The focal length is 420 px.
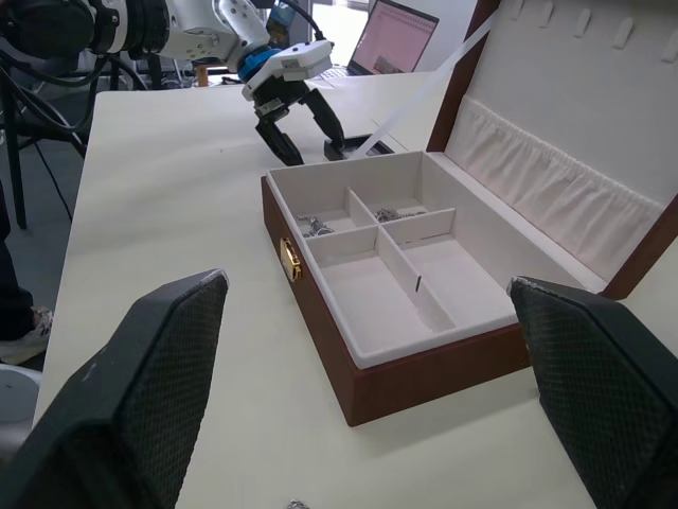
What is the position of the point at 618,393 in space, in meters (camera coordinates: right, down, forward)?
(0.045, 0.022, 0.065)

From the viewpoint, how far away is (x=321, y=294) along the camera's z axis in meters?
0.26

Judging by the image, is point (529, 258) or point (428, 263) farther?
point (428, 263)

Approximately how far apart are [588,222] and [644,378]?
0.26 metres

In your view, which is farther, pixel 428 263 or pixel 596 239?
pixel 428 263

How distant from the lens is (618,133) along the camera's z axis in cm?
26.3

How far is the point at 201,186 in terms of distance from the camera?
1.488ft

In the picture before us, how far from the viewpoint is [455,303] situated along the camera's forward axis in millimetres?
323

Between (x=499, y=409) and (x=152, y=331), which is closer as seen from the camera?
(x=152, y=331)

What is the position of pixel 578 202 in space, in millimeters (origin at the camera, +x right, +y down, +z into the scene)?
(171, -38, 291)

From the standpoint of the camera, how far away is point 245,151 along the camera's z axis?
1.719ft

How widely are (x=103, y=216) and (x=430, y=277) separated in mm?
318

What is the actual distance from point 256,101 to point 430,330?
31.4cm

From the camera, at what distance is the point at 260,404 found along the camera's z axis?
25.5 cm

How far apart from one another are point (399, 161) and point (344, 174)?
0.06 meters

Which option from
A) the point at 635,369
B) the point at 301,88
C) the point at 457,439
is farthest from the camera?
the point at 301,88

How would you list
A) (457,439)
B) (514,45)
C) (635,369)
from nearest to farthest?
(635,369), (457,439), (514,45)

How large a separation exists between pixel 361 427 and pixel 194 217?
0.866 feet

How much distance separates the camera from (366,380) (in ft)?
0.72

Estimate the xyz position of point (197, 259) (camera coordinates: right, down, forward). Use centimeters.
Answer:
(-12.2, 0.3, 35.9)

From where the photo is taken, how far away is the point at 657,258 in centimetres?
24.6

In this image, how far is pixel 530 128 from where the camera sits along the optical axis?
1.066 ft

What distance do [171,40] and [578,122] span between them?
37.5 cm
